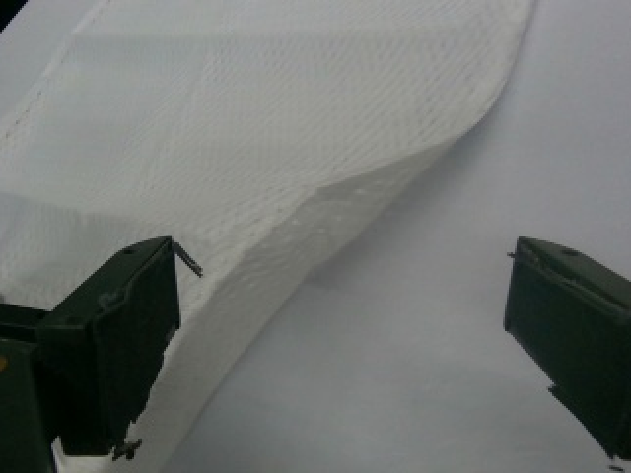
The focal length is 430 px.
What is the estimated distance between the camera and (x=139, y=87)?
314mm

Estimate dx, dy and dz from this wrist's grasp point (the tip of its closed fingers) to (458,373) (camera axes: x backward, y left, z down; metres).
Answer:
(-0.049, -0.047, 0.045)

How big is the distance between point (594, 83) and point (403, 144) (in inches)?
3.38

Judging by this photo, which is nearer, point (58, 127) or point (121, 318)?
point (121, 318)

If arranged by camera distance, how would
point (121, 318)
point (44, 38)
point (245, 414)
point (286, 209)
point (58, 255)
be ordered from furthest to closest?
point (44, 38)
point (58, 255)
point (286, 209)
point (245, 414)
point (121, 318)

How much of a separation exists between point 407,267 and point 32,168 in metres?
0.293

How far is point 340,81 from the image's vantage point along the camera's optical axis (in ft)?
0.807

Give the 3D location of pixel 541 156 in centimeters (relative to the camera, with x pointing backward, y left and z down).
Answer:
(-18.6, -9.7, -3.4)

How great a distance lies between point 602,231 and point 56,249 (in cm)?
29.2

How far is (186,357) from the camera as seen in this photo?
196mm

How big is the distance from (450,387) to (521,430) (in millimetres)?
26

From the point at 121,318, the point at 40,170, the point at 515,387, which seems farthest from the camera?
the point at 40,170

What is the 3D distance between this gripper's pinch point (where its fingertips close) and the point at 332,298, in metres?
0.081

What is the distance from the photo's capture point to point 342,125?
0.232m

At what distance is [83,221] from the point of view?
0.881 ft

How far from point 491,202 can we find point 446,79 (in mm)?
75

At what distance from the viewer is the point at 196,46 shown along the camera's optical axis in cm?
31.1

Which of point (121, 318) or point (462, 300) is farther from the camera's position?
point (462, 300)

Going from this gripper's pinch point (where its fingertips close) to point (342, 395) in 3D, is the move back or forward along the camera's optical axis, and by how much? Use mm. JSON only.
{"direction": "forward", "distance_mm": 59}

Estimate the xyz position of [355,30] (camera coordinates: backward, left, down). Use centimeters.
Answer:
(-25.9, -2.4, -12.5)

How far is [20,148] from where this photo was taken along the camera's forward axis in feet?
1.099

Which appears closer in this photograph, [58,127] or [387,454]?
[387,454]

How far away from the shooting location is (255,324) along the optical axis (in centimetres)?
19.7

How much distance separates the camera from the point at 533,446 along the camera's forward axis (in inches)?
5.71

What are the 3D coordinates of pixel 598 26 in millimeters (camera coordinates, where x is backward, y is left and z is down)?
(-202, -132, -98)

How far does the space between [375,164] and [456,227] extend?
5.2cm

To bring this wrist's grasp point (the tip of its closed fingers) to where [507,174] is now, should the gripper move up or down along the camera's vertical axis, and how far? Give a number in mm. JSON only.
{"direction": "up", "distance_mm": 33}
